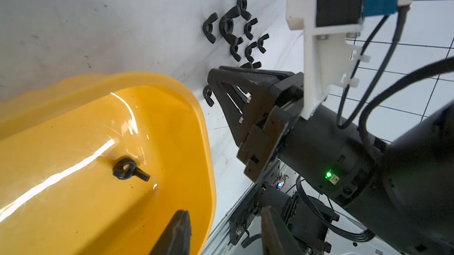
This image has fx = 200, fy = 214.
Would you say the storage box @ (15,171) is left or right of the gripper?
left
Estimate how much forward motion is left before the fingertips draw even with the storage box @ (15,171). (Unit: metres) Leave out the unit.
0.019
